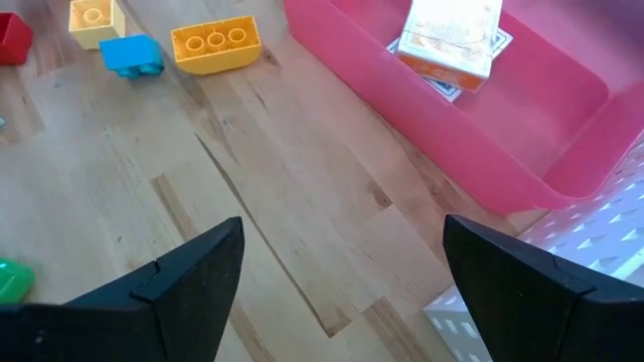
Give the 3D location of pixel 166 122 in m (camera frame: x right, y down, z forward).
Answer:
(-0.116, -0.044, 0.245)

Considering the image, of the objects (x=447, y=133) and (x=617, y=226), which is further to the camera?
(x=447, y=133)

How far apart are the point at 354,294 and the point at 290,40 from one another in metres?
0.21

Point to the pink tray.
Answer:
[483,131]

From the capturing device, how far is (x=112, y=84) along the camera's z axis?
0.836ft

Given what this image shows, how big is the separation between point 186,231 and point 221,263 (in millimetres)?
146

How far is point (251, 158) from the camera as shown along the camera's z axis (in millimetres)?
238

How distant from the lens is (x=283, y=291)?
207 mm

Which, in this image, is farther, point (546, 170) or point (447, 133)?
point (546, 170)

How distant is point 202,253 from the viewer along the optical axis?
0.08 meters

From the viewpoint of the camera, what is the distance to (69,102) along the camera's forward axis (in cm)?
24.8

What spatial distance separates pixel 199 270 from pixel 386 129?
20.2 centimetres

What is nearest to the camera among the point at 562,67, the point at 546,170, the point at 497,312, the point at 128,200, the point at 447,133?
the point at 497,312

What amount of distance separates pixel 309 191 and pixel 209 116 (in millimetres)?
97

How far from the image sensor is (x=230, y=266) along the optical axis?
0.09 m

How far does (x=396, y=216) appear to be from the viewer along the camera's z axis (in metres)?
0.23

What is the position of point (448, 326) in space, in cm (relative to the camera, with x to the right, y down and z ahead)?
(7.0, 8.0, 17.9)

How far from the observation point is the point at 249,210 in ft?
0.73
